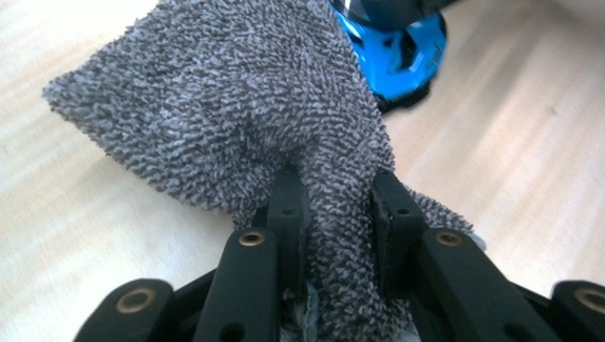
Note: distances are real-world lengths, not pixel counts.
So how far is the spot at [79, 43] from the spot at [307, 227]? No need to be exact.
They're about 13 centimetres apart.
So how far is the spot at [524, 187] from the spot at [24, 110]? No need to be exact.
They're about 22 centimetres apart.
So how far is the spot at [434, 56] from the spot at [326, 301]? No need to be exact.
They're about 11 centimetres apart.
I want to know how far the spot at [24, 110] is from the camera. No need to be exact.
That's 12 centimetres.
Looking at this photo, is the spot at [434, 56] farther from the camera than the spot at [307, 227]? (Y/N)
Y.
